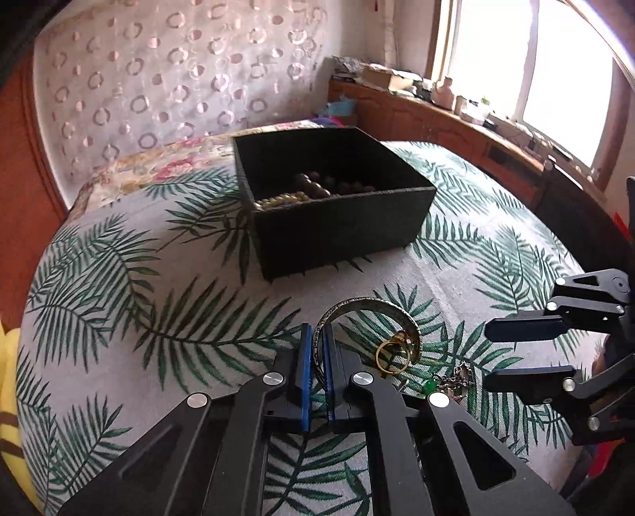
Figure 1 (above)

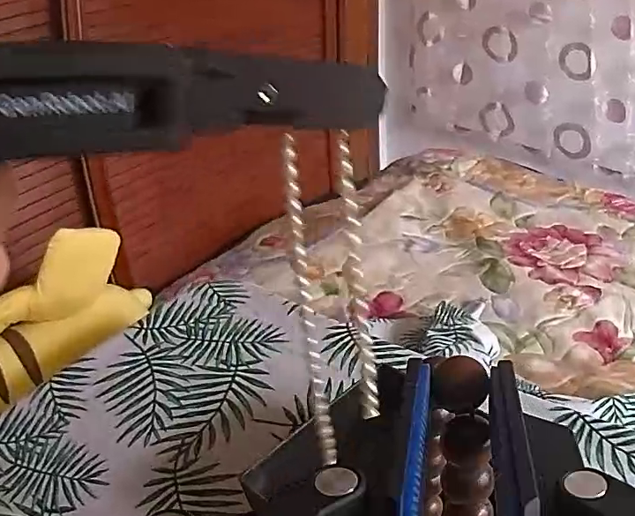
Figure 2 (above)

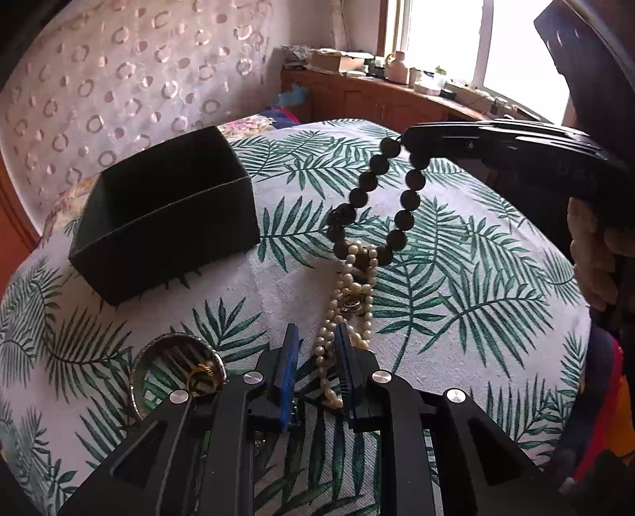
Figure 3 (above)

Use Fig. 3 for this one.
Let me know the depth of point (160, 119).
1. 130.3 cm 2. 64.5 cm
1

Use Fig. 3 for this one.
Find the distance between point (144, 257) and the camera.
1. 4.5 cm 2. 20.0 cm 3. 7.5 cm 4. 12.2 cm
4

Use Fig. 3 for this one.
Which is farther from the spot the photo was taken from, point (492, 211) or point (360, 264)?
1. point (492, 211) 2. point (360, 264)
1

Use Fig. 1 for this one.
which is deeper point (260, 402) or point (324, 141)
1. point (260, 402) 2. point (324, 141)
2

